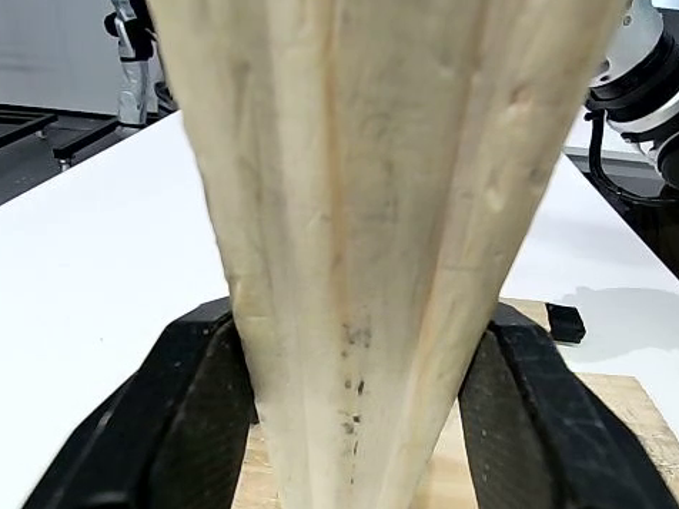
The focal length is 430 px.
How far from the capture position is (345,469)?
0.09 meters

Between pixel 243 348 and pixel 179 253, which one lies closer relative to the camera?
pixel 243 348

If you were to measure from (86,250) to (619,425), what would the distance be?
443 mm

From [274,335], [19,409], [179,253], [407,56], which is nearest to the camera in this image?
[407,56]

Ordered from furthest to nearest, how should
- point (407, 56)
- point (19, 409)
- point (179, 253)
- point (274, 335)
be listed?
1. point (179, 253)
2. point (19, 409)
3. point (274, 335)
4. point (407, 56)

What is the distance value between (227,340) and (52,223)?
455 millimetres

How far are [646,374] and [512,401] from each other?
1.088 ft

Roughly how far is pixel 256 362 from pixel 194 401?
16mm

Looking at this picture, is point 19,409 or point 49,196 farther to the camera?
point 49,196

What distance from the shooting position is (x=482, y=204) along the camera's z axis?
0.05m

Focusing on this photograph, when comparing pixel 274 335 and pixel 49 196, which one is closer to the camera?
pixel 274 335

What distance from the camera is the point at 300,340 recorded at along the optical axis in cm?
6.9

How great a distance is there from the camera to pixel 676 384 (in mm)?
303

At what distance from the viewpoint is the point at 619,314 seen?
0.37 m

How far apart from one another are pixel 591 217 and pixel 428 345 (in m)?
0.56

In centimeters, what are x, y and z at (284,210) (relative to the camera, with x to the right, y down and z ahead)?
(-0.7, -0.6, 5.6)

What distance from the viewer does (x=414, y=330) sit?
6.7cm

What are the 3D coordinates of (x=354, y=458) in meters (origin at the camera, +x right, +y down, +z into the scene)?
(0.003, 0.043, 0.091)

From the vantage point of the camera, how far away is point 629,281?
416 millimetres

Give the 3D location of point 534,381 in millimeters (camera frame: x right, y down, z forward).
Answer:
(27, 18, 58)

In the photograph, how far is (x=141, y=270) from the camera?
38.7 cm

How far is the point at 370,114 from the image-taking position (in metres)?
0.05

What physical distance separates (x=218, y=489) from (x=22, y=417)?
262 mm
